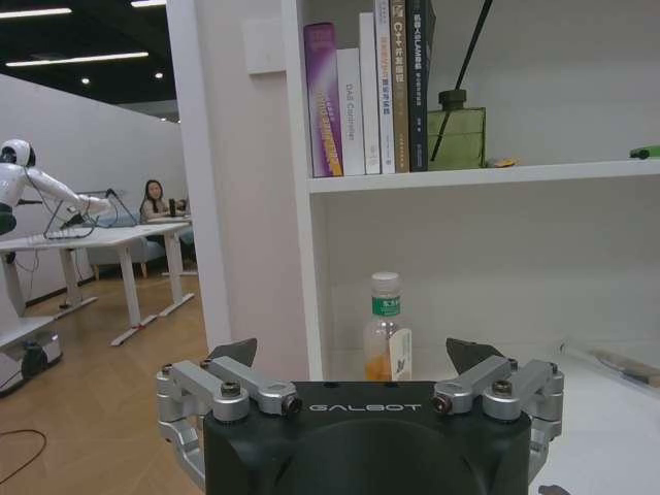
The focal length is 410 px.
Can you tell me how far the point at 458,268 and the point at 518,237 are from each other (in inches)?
4.84

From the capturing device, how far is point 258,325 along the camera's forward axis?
83.4 centimetres

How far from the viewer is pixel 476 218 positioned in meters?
0.755

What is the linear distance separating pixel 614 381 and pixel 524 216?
307 millimetres

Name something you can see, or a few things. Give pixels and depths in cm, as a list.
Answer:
- small juice bottle (384, 328): 57.8 cm

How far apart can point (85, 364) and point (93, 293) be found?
6.349 feet

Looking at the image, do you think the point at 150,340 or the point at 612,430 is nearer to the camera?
the point at 612,430

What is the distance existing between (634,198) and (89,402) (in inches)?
97.05

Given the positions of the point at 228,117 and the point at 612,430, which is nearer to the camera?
the point at 612,430

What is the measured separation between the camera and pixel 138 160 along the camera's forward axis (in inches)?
211.50

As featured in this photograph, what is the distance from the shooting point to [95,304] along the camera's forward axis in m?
3.872

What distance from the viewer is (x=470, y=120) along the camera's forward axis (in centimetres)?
60.4

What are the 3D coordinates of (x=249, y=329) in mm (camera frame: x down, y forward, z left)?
(156, 837, 170)

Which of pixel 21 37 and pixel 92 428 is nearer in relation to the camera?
pixel 92 428

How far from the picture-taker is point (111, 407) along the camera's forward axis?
6.782ft

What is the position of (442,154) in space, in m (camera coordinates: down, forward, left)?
(-0.153, 0.622, -0.170)

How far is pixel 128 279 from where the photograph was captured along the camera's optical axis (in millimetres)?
3009

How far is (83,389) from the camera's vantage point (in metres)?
2.267
